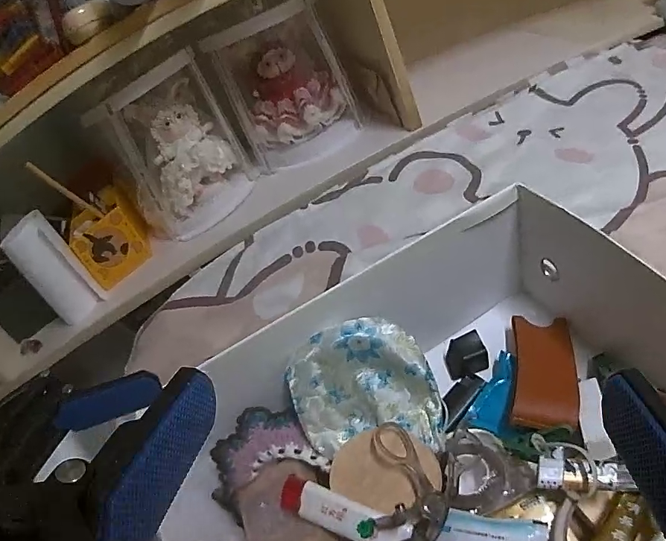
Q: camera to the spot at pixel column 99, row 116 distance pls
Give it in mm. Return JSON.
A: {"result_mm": 485}
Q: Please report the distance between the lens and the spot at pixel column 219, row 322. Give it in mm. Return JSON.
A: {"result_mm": 468}
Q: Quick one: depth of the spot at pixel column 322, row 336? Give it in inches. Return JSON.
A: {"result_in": 11.4}
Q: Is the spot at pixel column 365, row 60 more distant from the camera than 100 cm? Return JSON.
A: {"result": false}
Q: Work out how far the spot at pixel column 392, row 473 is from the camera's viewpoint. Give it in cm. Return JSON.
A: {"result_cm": 24.7}
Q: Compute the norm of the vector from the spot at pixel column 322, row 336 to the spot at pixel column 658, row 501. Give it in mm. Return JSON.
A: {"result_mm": 233}
